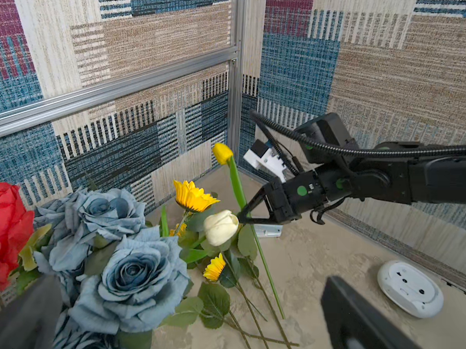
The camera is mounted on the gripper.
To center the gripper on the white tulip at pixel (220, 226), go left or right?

right

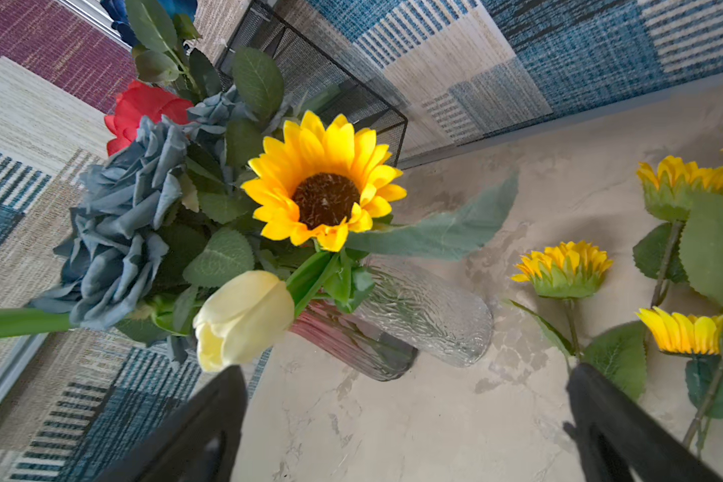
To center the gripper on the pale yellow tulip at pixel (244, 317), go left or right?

left

